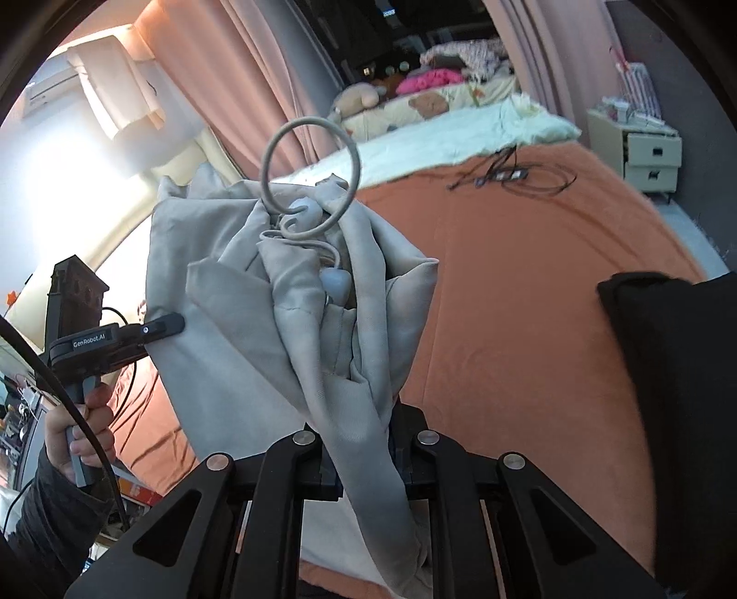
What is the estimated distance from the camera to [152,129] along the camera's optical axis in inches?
39.96

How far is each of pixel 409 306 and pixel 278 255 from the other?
2.07 inches

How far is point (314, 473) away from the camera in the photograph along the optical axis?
0.07m

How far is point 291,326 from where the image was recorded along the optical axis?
0.09m

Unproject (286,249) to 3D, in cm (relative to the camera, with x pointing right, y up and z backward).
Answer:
(-2.9, 2.3, -10.8)

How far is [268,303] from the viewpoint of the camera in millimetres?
98

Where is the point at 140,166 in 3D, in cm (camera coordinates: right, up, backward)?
(-112.8, 72.6, -100.0)

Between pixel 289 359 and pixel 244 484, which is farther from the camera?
pixel 289 359

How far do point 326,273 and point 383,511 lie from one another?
0.08 meters

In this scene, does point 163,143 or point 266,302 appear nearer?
point 266,302

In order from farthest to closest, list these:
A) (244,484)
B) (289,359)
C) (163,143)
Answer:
(163,143) > (289,359) > (244,484)

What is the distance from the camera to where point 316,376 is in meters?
0.08

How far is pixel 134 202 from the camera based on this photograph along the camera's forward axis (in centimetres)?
99.5

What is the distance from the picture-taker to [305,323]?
91 mm

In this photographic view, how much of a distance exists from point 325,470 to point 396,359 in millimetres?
46

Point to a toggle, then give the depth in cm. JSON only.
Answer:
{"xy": [334, 284], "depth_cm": 10.4}

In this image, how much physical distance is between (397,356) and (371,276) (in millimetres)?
30

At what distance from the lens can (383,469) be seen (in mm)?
74
